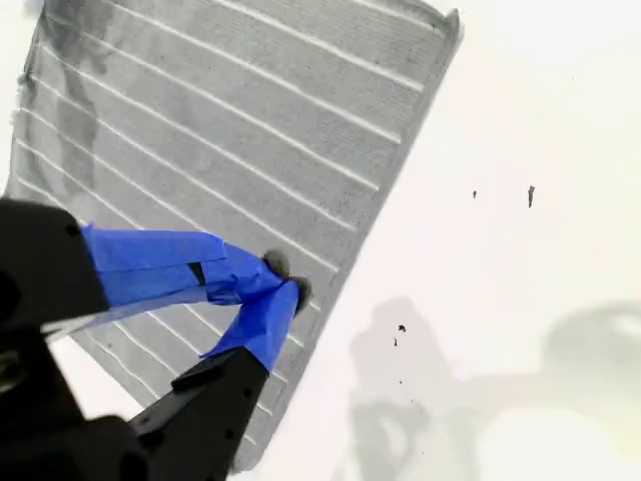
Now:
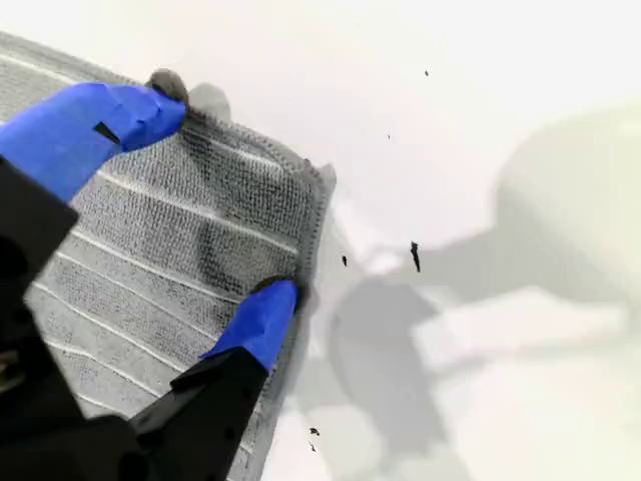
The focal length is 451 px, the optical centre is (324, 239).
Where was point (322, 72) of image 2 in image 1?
[491, 106]
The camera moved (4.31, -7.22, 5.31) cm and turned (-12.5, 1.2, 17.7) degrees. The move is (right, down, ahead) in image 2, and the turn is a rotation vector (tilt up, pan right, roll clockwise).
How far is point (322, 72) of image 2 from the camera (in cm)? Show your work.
In image 1: (491, 106)
Lens distortion: small
With the camera's turn undone = (491, 106) rotated by (12.5, -1.2, -17.7) degrees = (429, -57)
Shift in y = -57 - 72 = -129 px
Pixels from centre = -57 - 239 = -296 px
Depth = (focal length × move down - pixels from centre × move ahead) / shift = (451 × (-7.22) - (-296) × 5.31) / (-129) = (-3256.22 - (-1571.76)) / (-129) = -1684.46 / (-129) = 13.1 cm
